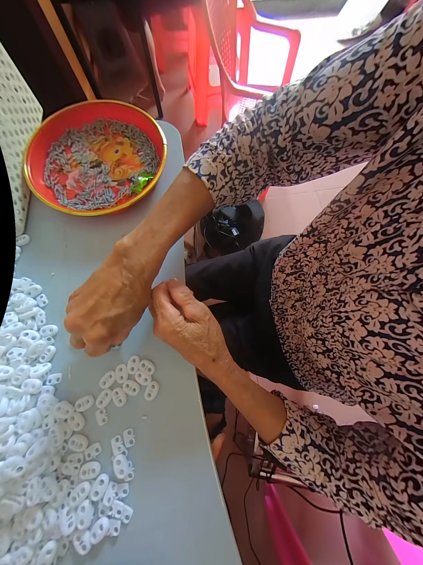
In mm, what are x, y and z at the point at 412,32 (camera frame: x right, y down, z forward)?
(135, -168, 129)

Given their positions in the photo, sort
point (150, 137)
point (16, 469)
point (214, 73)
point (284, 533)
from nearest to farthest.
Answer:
point (16, 469), point (150, 137), point (284, 533), point (214, 73)

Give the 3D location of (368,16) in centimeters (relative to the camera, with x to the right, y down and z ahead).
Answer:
(125.4, -212.7, 153.5)

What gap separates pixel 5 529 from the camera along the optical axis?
20.1 centimetres

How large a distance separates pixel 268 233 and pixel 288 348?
3.164 ft

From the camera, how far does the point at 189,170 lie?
21.2 centimetres

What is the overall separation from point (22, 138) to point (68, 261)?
8.53 inches

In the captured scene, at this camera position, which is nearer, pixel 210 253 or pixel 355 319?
pixel 355 319

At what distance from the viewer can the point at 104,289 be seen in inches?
7.52

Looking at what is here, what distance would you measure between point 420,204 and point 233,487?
1.126 metres

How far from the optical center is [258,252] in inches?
18.66

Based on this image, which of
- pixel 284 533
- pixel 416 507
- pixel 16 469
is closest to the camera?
pixel 416 507

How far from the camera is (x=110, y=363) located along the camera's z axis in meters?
0.254

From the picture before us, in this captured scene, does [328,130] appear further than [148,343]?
No

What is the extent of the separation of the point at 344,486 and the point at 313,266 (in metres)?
0.263

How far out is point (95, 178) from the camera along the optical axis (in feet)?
1.070

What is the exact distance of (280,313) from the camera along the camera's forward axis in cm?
38.3

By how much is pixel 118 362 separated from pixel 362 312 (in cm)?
29.9

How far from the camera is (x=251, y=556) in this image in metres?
0.675

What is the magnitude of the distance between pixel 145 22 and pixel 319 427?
2.075 m

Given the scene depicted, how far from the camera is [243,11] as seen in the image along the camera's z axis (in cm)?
91.9

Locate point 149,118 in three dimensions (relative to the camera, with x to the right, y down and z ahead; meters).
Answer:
(-0.108, -0.283, 0.332)
